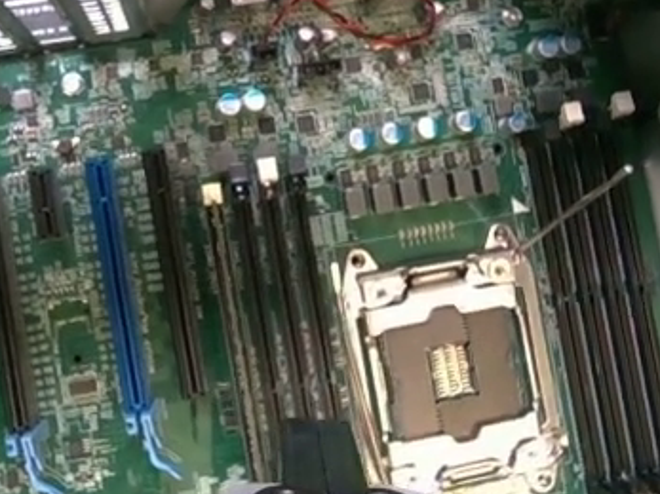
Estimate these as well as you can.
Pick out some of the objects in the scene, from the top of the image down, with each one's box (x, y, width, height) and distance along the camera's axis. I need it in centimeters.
black RAM slot: [573, 129, 85, 348]; 28.4 cm
black RAM slot: [523, 135, 88, 357]; 28.2 cm
black RAM slot: [550, 139, 85, 355]; 28.4 cm
black RAM slot: [143, 148, 64, 249]; 26.4 cm
blue PCIe slot: [86, 158, 95, 321]; 26.0 cm
black RAM slot: [27, 167, 40, 72]; 26.4 cm
black PCIe slot: [287, 173, 53, 247]; 27.1 cm
black RAM slot: [259, 184, 55, 234]; 27.2 cm
black PCIe slot: [205, 205, 71, 276]; 27.3 cm

